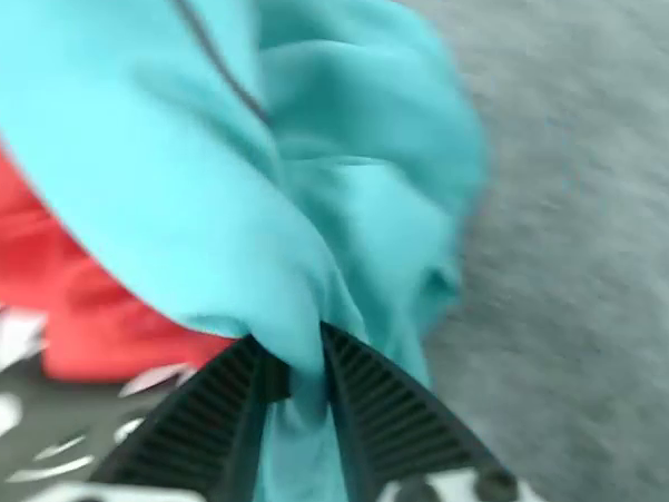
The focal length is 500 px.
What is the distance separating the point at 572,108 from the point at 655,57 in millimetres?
42

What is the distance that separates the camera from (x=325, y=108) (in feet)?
0.586

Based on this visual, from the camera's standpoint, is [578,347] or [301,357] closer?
[301,357]

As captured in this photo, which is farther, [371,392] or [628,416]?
[628,416]

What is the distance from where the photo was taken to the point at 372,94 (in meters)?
0.176

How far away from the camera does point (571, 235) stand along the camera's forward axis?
20.0 centimetres

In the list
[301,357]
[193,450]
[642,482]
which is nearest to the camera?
[193,450]

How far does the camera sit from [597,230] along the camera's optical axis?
0.656 ft

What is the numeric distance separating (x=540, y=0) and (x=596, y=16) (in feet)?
0.079

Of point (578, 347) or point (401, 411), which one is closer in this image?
point (401, 411)

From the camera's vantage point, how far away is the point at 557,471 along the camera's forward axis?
0.622 feet

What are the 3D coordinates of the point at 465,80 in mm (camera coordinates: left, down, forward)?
(-53, -69, 205)

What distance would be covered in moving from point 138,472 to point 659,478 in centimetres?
19.6

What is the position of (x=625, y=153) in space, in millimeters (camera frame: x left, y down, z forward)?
(-116, -39, 204)

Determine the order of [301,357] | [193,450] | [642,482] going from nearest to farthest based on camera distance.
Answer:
[193,450] → [301,357] → [642,482]

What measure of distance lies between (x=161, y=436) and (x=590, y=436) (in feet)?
0.551

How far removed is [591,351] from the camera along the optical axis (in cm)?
19.5

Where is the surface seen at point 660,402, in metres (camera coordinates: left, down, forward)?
(-0.124, 0.058, 0.193)

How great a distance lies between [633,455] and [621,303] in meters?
0.057

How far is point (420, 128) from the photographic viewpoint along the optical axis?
0.587ft

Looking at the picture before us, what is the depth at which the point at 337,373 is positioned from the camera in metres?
0.111

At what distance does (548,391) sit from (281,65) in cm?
15.6

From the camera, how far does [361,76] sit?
17.5cm
